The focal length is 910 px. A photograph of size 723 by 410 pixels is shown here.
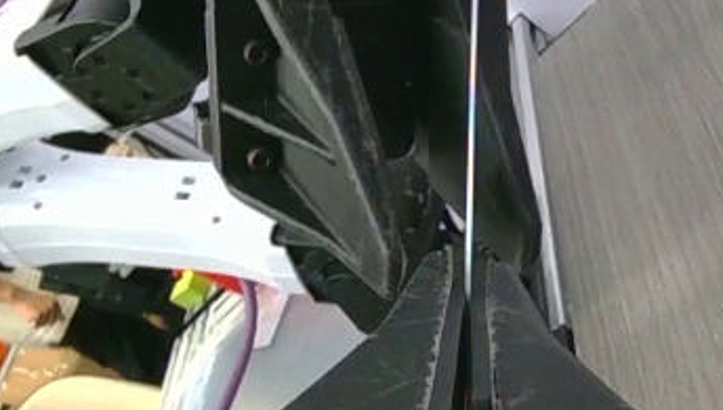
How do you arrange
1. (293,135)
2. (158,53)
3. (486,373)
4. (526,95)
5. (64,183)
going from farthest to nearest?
(526,95), (64,183), (158,53), (293,135), (486,373)

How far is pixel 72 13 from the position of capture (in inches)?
14.76

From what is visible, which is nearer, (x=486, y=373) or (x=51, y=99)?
(x=486, y=373)

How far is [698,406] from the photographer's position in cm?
39.3

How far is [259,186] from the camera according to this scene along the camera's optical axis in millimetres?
246

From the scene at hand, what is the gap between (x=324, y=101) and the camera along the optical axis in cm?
21.1

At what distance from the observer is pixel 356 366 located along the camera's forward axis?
9.6cm

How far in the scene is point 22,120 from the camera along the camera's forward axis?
44.2 cm

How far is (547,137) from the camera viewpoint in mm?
622

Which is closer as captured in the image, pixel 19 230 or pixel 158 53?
pixel 158 53

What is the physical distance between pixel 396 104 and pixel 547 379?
17.8 centimetres

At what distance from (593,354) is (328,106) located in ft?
1.013

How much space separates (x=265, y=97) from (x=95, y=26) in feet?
0.466

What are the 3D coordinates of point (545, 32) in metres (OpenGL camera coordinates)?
(0.159, 0.149, -0.766)

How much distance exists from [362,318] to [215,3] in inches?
10.58

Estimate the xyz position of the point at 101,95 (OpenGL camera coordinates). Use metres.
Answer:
(-0.105, 0.046, -0.391)

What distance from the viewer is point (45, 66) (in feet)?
1.289

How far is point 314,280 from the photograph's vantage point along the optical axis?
0.477 m

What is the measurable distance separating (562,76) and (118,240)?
0.327m

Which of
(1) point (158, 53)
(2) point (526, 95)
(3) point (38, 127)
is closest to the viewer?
(1) point (158, 53)

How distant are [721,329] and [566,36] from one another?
32.8cm

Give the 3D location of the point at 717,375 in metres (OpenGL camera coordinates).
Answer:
(0.159, -0.076, -0.392)

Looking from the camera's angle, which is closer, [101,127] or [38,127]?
[101,127]
